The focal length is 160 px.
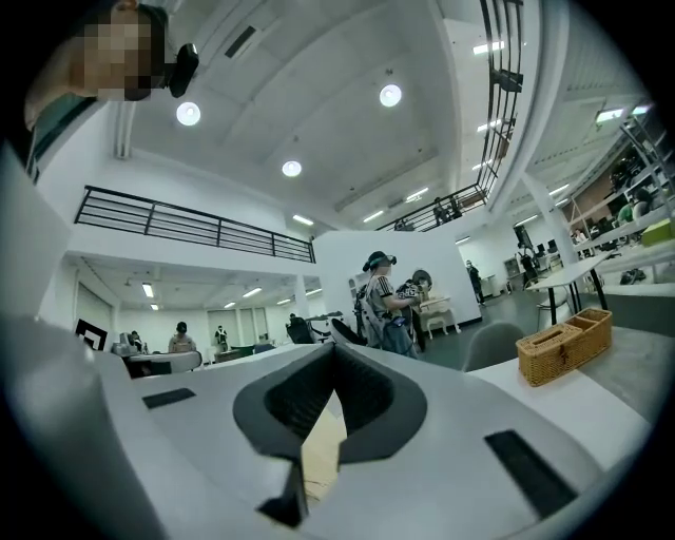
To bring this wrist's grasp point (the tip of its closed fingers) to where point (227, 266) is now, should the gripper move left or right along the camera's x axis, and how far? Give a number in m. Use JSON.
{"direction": "left", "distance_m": 2.327}

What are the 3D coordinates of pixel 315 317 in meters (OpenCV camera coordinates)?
(-0.498, 1.212, 3.581)

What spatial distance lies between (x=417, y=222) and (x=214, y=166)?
687.4 cm

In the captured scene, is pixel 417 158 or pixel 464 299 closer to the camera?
pixel 464 299

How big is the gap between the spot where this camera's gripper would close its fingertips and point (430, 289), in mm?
3893

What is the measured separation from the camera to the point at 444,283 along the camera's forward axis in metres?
3.18

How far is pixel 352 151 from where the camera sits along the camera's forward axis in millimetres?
4890

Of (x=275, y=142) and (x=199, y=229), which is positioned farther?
(x=275, y=142)

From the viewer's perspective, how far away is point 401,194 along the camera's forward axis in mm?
7497

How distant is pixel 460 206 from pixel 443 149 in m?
2.58

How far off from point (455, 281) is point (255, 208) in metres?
5.72

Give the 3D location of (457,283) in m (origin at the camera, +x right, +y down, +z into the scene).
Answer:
(2.658, 0.381, 3.028)

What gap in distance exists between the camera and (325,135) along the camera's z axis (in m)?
4.13

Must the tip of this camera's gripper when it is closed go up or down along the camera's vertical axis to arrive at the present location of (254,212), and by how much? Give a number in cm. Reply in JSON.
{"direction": "up", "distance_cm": 166.9}

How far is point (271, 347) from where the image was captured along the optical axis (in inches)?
85.05

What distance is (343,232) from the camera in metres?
4.81

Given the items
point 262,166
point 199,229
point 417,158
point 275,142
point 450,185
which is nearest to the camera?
point 199,229

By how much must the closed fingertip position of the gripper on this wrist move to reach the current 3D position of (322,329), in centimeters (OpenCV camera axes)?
(-33.8, 140.3, 337.3)

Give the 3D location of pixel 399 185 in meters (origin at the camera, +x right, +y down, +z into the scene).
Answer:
(2.948, -3.859, 6.817)

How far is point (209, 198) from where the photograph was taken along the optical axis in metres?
3.27

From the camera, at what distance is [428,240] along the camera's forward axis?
3.51 m

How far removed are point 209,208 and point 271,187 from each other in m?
2.33

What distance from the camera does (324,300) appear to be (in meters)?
4.93

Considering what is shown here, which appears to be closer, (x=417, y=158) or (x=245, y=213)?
(x=245, y=213)

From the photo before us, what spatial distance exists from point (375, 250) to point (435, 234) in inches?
60.63

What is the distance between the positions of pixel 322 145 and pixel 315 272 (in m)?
4.25

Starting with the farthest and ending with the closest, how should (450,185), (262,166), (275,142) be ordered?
(450,185)
(262,166)
(275,142)
